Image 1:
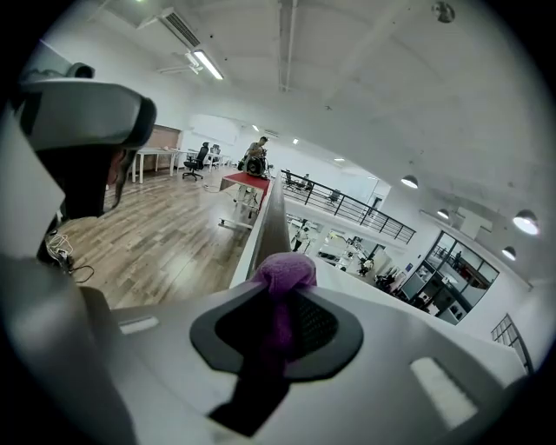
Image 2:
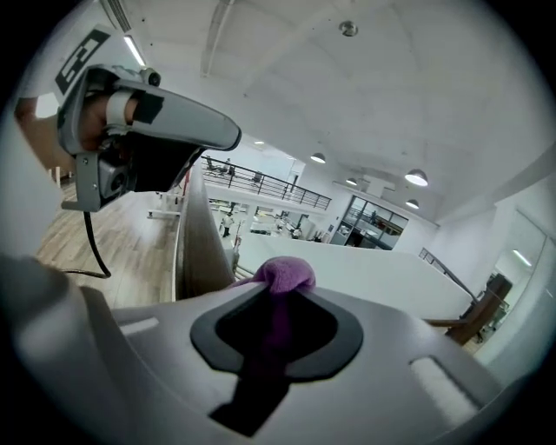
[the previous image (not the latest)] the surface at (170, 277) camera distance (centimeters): 94
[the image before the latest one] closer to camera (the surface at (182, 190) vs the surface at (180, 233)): surface at (180, 233)
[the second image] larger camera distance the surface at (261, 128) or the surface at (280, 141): surface at (280, 141)
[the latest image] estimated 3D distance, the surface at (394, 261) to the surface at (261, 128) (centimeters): 489
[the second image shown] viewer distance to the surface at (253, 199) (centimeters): 507
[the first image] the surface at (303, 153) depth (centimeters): 758
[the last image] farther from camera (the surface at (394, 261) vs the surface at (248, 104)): surface at (248, 104)
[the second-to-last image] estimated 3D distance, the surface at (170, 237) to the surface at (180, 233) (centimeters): 15
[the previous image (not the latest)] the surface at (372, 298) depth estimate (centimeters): 128
